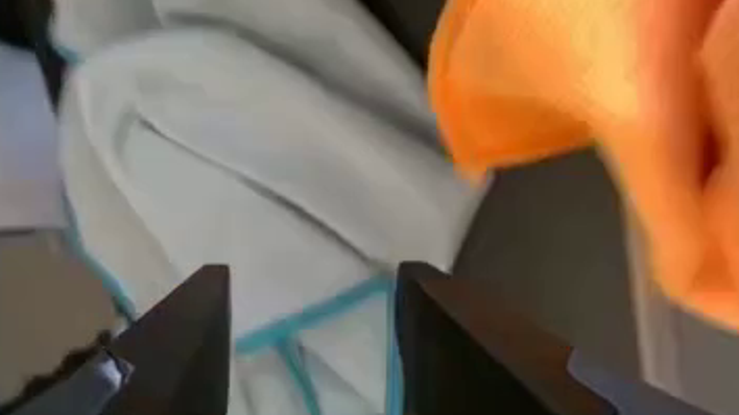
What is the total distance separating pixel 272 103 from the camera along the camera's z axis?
253mm

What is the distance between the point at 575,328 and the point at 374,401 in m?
0.083

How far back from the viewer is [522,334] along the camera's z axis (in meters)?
0.083

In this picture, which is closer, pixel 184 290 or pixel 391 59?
pixel 184 290

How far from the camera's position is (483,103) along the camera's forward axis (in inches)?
5.80

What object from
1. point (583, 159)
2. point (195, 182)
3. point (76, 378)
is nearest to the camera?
point (76, 378)

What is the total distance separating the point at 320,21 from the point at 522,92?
0.387 ft

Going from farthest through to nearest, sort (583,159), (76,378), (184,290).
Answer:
(583,159) > (184,290) > (76,378)

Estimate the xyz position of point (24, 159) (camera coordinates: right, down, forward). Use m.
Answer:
(-0.326, -0.045, 0.603)

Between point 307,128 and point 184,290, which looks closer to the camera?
point 184,290

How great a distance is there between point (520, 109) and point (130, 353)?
0.324 feet

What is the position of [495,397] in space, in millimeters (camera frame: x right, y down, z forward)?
(13, 20, 77)

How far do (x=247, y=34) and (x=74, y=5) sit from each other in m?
0.075

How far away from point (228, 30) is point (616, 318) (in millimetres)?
166

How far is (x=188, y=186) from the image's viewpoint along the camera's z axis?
0.851 ft

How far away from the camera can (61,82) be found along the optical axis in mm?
288

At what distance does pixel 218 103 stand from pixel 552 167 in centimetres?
12.0

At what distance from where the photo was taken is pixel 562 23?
0.130 m

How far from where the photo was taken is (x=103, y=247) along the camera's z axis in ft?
0.932

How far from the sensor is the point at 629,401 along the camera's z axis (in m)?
0.069

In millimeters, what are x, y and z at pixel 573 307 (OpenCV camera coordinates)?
(67, 34, 243)

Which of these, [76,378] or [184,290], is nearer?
[76,378]

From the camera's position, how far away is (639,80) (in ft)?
0.421
